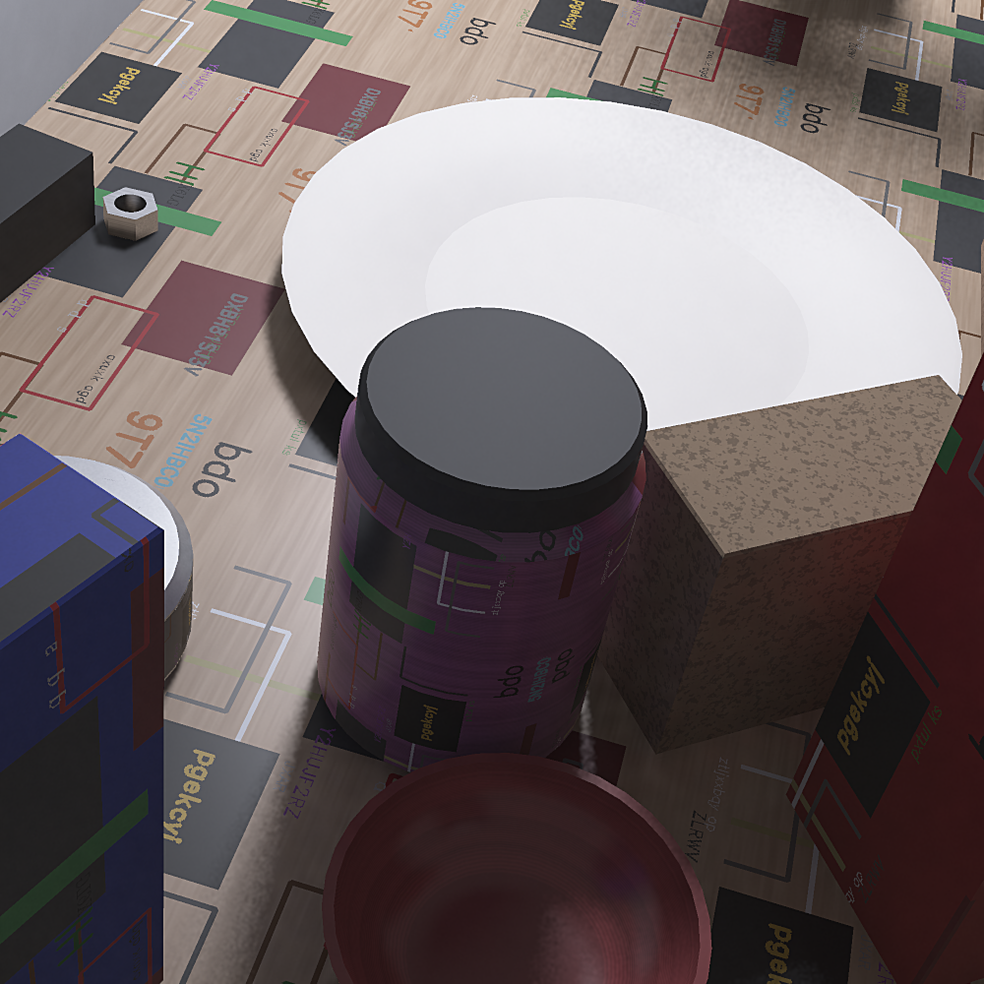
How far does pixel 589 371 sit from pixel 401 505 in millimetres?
64

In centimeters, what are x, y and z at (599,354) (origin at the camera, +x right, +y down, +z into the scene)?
(2.9, -3.7, 43.4)

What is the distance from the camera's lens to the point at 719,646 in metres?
0.459

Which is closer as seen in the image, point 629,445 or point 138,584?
point 138,584

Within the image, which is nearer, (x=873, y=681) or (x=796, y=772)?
(x=873, y=681)

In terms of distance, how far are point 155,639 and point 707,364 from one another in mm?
347

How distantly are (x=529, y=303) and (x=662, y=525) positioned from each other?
0.655 ft

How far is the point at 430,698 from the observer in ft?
1.442

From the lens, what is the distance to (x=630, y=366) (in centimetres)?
61.5

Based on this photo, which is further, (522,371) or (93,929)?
(522,371)

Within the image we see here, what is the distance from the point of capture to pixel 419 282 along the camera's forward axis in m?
0.633

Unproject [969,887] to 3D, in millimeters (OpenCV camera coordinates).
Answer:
(119, 98, 403)

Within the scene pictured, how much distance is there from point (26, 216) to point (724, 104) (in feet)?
1.140

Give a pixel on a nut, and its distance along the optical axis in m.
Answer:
(130, 214), 0.629 m

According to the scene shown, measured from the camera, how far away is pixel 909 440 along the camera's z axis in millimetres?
474

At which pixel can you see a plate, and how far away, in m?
[618,253], 0.668 m

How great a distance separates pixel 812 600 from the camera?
0.462m

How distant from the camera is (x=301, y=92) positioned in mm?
731

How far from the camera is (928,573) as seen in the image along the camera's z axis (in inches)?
15.71
